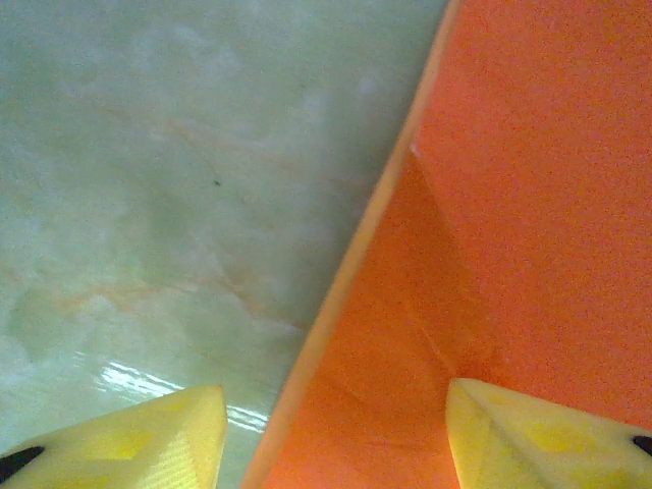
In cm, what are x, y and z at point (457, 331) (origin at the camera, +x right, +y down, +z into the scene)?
(3.5, 2.4, 10.8)

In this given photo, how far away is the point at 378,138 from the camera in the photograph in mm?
101

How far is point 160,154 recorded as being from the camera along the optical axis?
3.95 inches

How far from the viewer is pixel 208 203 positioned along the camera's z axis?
10.2cm

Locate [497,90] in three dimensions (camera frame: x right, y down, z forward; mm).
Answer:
(43, -39, 99)

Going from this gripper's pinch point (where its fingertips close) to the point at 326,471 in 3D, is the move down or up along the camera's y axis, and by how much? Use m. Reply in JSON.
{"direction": "down", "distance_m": 0.028}

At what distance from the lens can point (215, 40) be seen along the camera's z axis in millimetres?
97

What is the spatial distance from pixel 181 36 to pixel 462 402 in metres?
0.107

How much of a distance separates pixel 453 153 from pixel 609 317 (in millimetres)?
63

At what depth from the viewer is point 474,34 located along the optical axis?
0.098m

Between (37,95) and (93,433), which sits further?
(37,95)

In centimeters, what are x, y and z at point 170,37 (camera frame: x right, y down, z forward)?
(-3.9, -5.1, 9.6)

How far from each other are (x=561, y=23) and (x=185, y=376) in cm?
13.4

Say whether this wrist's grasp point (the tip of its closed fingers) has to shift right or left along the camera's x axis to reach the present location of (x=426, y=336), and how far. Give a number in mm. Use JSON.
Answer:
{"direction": "right", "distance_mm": 25}

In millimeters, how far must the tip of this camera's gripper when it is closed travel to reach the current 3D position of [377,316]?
25

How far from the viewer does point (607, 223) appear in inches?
4.09

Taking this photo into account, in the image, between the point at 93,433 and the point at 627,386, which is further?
the point at 627,386

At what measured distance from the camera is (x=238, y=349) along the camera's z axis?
0.108 m

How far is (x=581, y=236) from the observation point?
0.104 meters

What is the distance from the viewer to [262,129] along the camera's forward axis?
0.100 metres

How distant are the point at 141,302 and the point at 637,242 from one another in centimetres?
13.4

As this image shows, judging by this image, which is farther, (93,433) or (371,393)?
(371,393)

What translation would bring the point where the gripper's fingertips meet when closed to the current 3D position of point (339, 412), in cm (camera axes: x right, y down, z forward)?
(0.1, 1.0, 1.8)

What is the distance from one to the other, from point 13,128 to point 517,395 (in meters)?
0.133

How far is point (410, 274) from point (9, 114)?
109 millimetres
